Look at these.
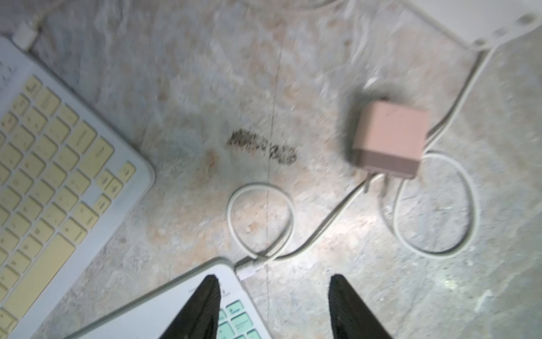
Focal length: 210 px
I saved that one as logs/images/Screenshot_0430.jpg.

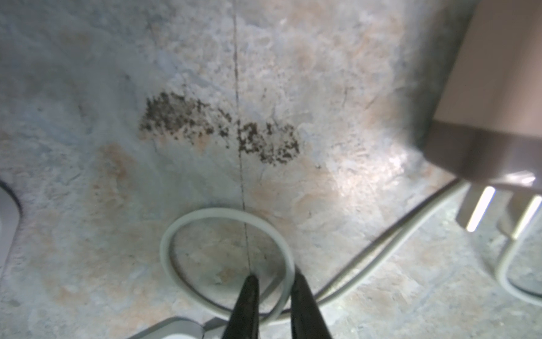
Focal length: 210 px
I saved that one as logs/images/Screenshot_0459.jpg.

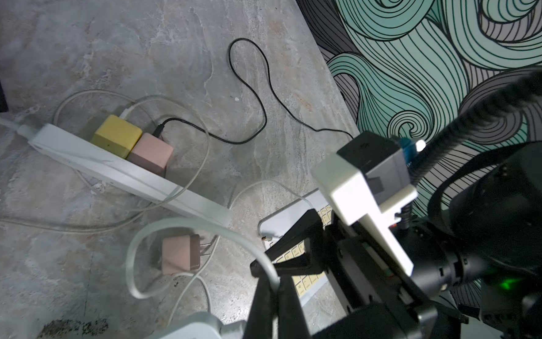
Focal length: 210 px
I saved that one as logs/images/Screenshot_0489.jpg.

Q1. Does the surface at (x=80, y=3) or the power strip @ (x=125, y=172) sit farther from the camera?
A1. surface at (x=80, y=3)

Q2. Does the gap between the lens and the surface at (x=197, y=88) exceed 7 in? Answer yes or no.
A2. yes

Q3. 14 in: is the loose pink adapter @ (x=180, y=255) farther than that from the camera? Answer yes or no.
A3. no

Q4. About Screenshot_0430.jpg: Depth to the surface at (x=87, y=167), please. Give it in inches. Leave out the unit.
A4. 6.7

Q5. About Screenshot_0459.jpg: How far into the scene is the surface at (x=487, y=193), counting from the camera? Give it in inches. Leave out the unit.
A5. 2.6

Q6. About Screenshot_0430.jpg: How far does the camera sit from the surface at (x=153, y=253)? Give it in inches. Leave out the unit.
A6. 7.3

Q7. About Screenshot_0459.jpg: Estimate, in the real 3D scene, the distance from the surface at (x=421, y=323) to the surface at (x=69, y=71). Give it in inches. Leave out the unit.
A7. 7.2

